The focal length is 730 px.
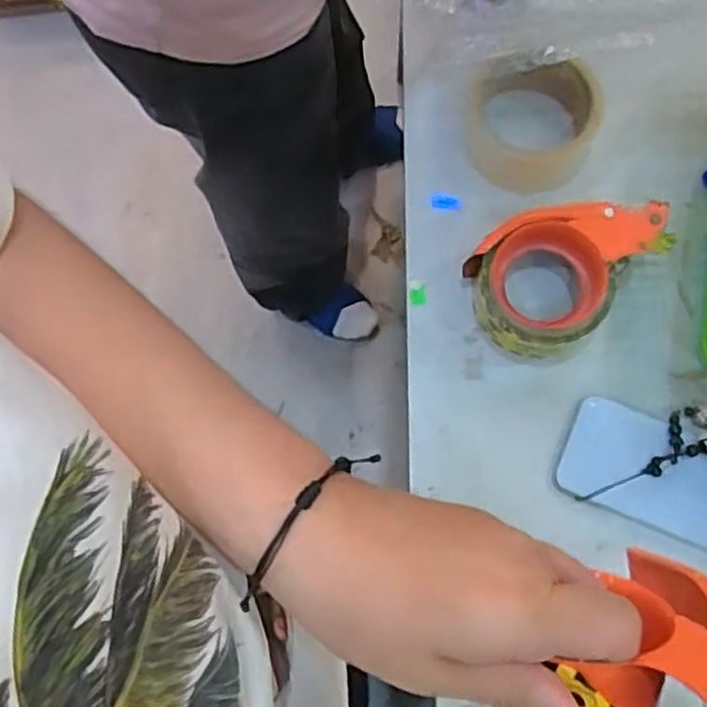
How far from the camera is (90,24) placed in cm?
52.5

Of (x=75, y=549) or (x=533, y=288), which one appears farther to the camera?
(x=533, y=288)

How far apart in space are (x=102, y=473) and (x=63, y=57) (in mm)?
1524

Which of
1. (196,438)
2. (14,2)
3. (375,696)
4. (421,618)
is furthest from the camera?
(14,2)

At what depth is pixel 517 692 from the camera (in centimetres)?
24.5

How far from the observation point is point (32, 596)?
0.562ft

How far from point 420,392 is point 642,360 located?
0.554 ft

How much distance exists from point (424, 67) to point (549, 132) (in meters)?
0.115

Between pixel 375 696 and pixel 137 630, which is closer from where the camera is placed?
pixel 137 630

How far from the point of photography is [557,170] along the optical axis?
0.569m

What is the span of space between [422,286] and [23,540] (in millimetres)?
424

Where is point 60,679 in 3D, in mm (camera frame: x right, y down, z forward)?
(-70, 78, 174)

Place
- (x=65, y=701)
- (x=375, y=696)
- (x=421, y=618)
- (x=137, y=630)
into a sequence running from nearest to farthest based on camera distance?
1. (x=65, y=701)
2. (x=137, y=630)
3. (x=421, y=618)
4. (x=375, y=696)

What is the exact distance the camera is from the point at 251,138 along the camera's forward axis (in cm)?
66.5

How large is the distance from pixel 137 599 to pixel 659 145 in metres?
0.547

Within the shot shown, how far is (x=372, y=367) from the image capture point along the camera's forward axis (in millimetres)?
1298

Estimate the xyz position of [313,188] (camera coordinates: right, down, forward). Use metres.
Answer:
(-0.042, -0.175, 0.793)

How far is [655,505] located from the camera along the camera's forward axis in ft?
1.684

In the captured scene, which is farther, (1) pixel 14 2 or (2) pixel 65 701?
(1) pixel 14 2

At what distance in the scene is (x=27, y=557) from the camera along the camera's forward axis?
0.568 feet

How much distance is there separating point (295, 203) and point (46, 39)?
0.958 metres

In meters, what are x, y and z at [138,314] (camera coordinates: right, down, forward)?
(-0.087, -0.016, 0.302)

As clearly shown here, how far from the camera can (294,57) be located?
1.895 feet
